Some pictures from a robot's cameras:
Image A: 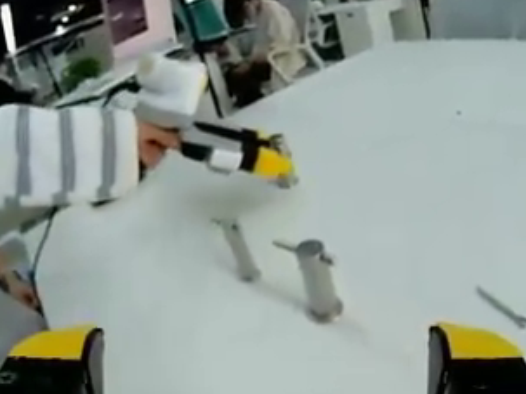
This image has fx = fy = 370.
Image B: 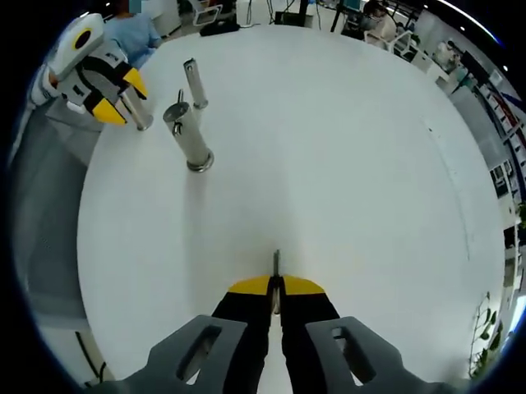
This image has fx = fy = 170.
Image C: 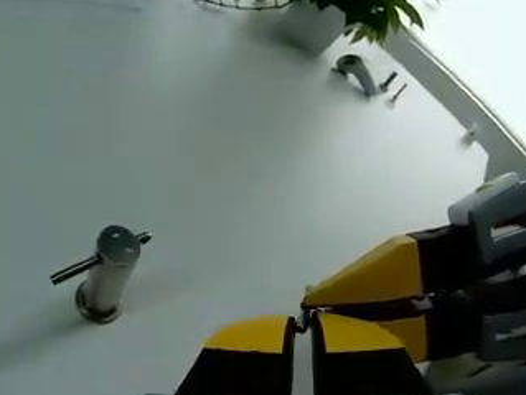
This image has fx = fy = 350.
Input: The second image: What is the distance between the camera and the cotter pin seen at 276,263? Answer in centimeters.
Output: about 12.5 centimetres
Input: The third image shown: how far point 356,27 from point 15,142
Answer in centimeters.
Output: about 76.4 centimetres
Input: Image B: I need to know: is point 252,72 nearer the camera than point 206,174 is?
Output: no
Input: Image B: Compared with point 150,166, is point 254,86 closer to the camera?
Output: no
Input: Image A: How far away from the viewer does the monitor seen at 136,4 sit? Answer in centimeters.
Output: about 83.5 centimetres
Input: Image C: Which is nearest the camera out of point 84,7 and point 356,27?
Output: point 84,7
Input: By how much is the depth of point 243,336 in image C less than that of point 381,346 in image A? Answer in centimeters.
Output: 12.8 centimetres
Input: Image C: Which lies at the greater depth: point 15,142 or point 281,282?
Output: point 281,282
